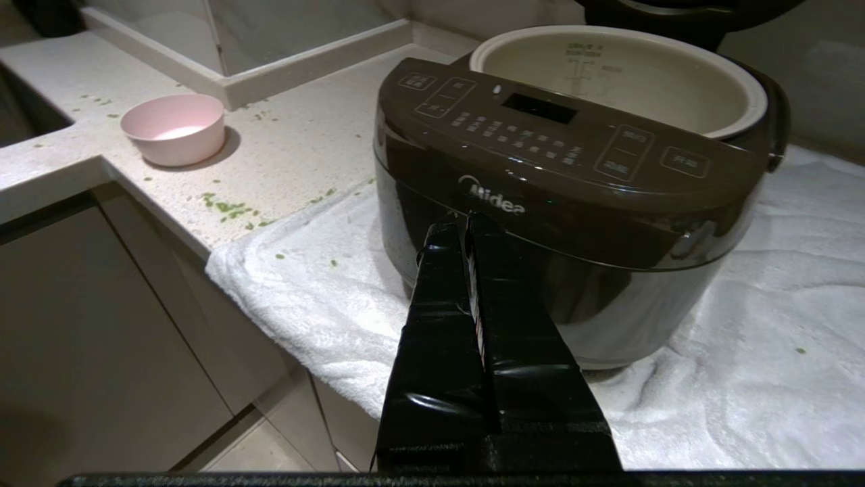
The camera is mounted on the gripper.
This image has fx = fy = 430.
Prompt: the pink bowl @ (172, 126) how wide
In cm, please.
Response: 12.1 cm

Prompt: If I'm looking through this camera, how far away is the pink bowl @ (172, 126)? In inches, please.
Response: 23.5 in

